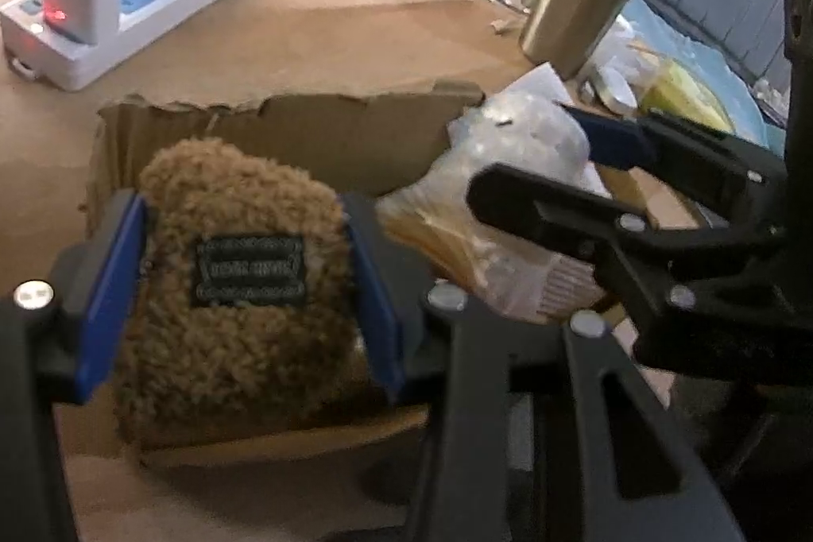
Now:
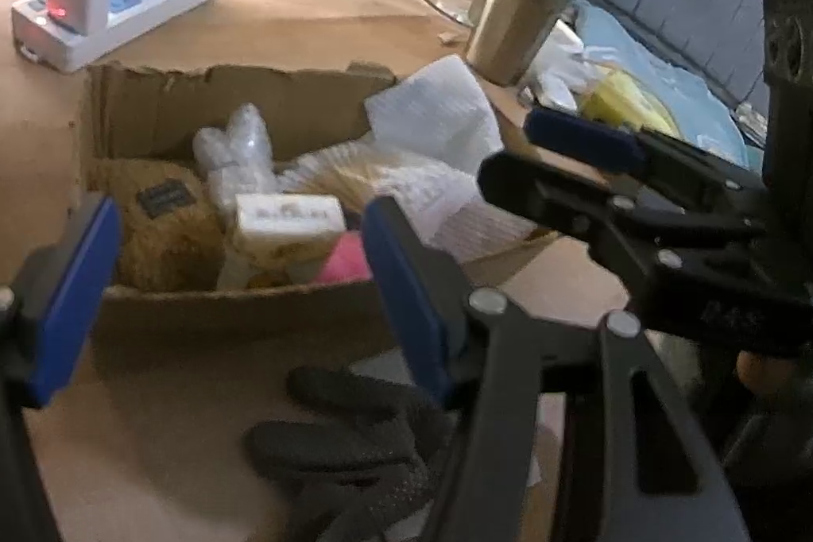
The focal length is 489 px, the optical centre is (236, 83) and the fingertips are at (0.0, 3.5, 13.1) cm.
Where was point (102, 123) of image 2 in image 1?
[121, 174]
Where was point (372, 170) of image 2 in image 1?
[467, 221]
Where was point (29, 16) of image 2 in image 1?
[22, 22]
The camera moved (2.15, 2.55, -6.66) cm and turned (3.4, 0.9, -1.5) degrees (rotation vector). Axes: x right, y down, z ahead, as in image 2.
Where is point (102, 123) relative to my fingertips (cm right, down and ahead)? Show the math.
Same point in image 1: (121, 174)
Lens distortion: small
Corrected for the turn = (121, 174) rotated by (-3.4, -0.9, 1.5) degrees = (109, 202)
Parallax in y = 202 - 123 = 79 px
Pixels from centre = 202 - 83 = 119 px
Depth = (focal length * move down - pixels from centre * move ahead) / parallax = (489 * 2.55 - 119 * (-6.66)) / 79 = (1246.95 - (-792.54)) / 79 = 2039.49 / 79 = 25.8 cm
Right of the camera ≈ -7.3 cm
Down from the camera ≈ 2.2 cm
Offset = (right, down, depth) - fingertips = (-7.3, 2.2, 25.8) - (0.0, 3.5, 13.1) = (-7.3, -1.3, 12.7) cm
Between the fingers? no
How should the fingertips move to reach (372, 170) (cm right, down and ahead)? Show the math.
Same point in image 1: (467, 221)
Lens distortion: too large to triangulate
Depth by eye ≈ 24.8 cm
Right of the camera ≈ 7.2 cm
Down from the camera ≈ 4.6 cm
Offset = (right, down, depth) - fingertips = (7.2, 4.6, 24.8) - (0.0, 3.5, 13.1) = (7.2, 1.1, 11.7) cm
Between the fingers? no
